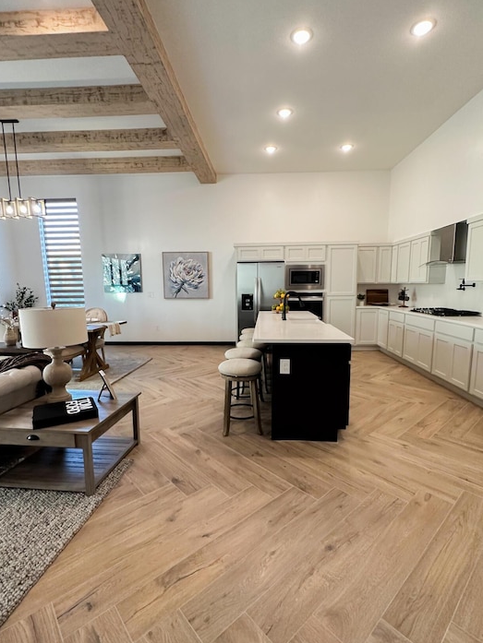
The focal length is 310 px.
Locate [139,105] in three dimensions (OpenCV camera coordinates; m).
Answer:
(-1.15, -2.46, 3.61)

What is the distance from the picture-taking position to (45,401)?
2166 millimetres

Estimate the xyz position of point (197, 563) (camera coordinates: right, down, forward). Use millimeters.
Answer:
(-205, 1135, 1400)

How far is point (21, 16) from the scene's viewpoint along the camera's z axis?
8.22 ft

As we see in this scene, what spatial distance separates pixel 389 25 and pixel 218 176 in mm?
3996

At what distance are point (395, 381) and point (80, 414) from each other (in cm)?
366

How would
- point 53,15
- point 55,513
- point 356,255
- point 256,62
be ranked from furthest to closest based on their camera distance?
point 356,255 > point 256,62 > point 53,15 > point 55,513

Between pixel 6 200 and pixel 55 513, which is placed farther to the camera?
pixel 6 200

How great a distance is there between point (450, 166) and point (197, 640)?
5452 mm

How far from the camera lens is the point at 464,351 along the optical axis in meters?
3.22

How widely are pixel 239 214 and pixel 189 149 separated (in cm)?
184

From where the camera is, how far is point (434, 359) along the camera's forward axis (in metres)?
3.76

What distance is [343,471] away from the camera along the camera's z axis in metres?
2.08

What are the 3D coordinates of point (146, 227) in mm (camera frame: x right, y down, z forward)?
(-1921, -1892, 6325)

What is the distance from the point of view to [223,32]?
2.69 m

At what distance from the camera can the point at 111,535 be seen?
1566mm

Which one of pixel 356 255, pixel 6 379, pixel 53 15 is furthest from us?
pixel 356 255

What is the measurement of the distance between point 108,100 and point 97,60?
1.59 ft

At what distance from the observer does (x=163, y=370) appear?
4660 millimetres

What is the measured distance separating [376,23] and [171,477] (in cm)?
389

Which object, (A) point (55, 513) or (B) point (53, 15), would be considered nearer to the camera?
(A) point (55, 513)

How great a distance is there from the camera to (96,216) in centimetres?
633

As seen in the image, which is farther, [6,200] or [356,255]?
[356,255]
